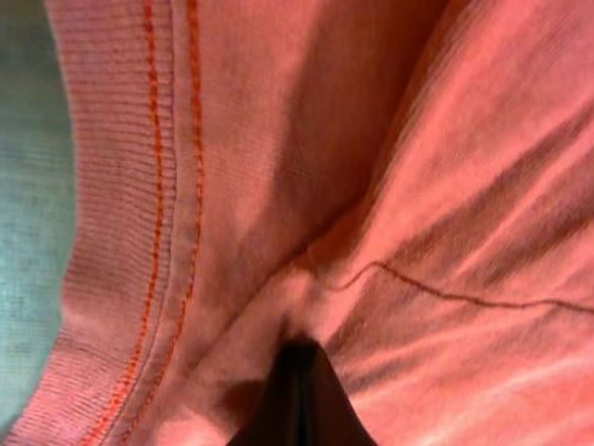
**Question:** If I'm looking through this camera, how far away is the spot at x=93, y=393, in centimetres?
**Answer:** Around 9 centimetres

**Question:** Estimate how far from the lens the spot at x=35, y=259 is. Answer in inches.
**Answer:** Around 3 inches

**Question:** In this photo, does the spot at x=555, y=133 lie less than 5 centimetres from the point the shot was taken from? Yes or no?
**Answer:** No

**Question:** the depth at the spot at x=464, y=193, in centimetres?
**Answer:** Around 9 centimetres

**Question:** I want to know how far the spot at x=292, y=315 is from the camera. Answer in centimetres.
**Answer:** Around 9 centimetres

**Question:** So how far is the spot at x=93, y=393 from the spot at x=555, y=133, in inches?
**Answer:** Around 5 inches

